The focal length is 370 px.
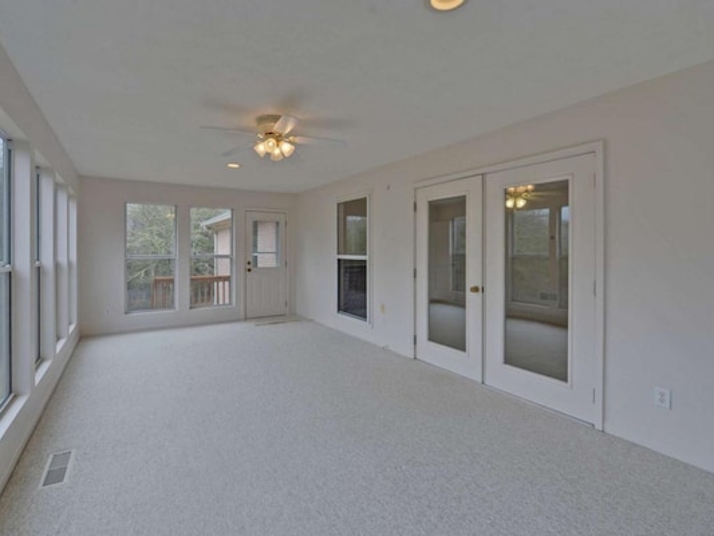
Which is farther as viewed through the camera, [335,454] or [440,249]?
[440,249]

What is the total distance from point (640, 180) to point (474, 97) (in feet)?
4.07

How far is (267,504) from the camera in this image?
188 cm

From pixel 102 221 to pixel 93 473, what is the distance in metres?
4.46

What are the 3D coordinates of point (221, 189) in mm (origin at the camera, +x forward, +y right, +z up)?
(6330, -2339, 1348)

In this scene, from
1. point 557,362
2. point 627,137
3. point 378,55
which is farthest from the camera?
point 557,362

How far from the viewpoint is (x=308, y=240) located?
6745mm

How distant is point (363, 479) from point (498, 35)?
2505 mm

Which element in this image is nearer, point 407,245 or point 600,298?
point 600,298

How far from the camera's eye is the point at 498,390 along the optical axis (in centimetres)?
349

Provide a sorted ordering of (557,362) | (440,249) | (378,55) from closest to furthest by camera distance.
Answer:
(378,55) < (557,362) < (440,249)

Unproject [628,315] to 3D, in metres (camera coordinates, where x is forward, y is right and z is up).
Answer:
(2.67, 1.87, -0.33)

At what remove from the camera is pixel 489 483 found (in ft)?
6.96

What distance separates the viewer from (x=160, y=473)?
2.10m

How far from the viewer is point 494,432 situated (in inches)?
107

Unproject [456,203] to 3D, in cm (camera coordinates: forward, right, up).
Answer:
(391, 102, 67)

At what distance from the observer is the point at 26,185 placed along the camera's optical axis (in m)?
2.49

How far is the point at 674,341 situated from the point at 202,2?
10.7 ft

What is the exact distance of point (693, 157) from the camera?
2362mm

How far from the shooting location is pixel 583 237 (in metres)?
2.90

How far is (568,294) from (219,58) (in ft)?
9.77

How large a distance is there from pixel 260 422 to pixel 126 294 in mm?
4155

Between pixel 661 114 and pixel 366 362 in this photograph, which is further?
pixel 366 362
